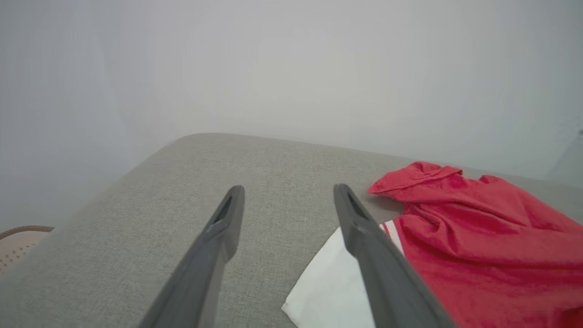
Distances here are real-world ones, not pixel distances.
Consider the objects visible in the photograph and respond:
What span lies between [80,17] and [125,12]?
0.413 feet

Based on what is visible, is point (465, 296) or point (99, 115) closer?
point (465, 296)

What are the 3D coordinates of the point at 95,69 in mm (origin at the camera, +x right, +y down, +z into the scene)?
(-533, -246, 587)

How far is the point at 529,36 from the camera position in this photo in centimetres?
47.9

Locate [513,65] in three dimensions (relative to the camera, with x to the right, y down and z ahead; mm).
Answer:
(544, -228, 512)

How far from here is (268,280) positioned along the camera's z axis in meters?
0.219

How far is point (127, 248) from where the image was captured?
23.8cm

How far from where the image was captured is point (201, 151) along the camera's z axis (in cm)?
42.4

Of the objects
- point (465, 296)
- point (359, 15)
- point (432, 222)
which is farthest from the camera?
point (359, 15)

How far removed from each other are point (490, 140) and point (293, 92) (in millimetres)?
567

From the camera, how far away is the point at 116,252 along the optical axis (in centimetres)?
23.5

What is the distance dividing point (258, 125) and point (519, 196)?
54.7 centimetres

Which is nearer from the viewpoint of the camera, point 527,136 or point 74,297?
point 74,297

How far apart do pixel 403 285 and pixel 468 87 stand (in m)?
0.678

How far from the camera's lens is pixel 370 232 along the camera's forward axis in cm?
7.1

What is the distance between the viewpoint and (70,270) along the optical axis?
21.6 cm

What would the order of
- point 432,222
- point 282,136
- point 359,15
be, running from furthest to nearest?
point 282,136 > point 359,15 > point 432,222

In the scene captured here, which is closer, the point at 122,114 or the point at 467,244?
the point at 467,244

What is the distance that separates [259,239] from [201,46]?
0.513 m

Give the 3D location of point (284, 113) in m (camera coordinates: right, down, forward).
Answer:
(-0.015, -0.124, 0.613)

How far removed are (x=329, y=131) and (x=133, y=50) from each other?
0.565 meters

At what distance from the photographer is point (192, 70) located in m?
0.580

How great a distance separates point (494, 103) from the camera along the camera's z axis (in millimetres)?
557
